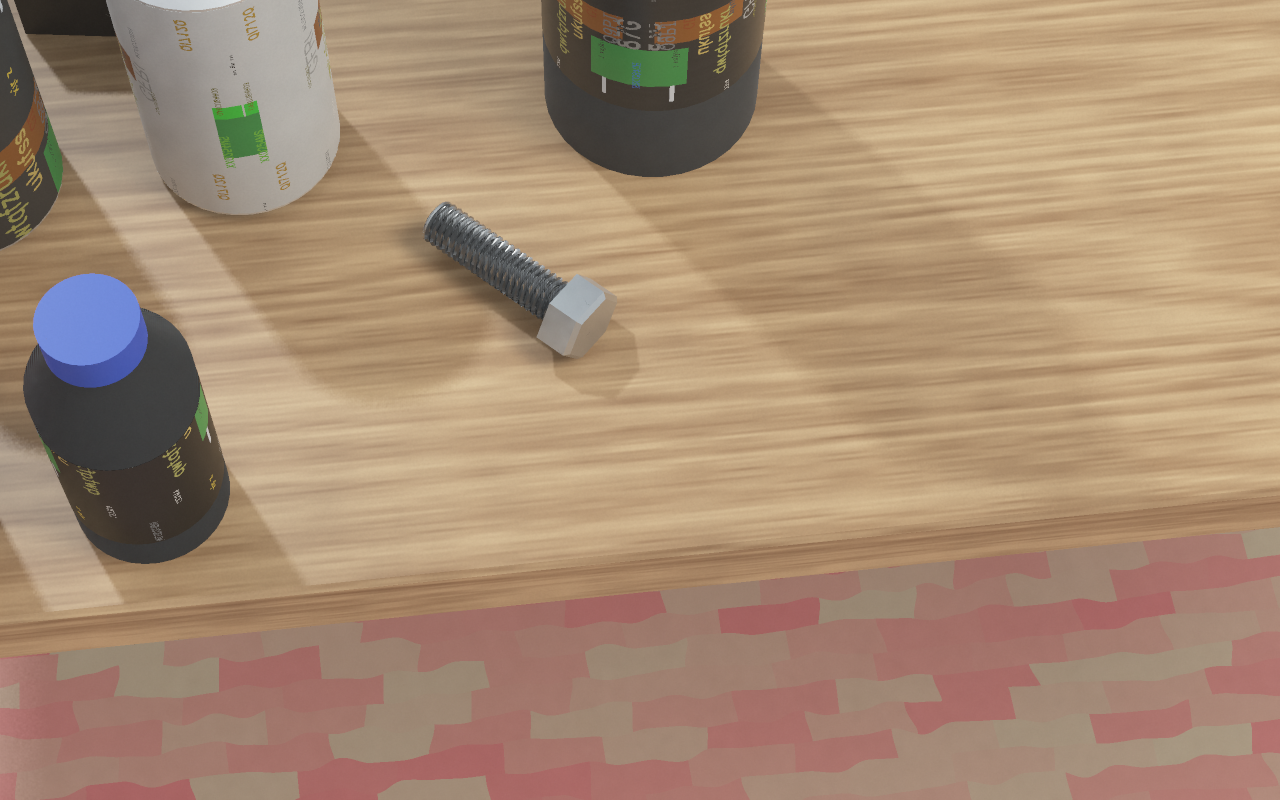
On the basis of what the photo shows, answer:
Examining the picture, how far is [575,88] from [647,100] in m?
0.028

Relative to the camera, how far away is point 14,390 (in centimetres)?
78.9

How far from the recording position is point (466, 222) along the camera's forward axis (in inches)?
31.56

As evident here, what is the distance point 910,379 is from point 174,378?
0.812 feet

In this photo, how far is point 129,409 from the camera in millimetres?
686

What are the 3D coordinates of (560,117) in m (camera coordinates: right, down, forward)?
(-0.028, -0.098, 0.831)

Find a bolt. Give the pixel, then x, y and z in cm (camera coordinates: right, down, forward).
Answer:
(525, 281), at (-3.8, -3.9, 79.0)

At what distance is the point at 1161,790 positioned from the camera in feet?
5.116

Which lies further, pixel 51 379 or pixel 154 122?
pixel 154 122

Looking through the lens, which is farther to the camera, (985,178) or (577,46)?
(985,178)

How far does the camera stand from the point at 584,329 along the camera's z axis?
2.565 ft

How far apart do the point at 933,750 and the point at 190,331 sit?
88.0 cm

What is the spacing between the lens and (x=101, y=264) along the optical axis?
0.812 metres

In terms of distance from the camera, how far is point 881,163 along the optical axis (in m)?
0.837

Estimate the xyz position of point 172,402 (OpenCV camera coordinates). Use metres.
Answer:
(-0.136, 0.001, 0.695)

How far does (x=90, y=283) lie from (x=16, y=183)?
12.7 centimetres

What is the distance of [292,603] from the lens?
0.763m

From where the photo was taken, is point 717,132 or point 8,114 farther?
point 717,132
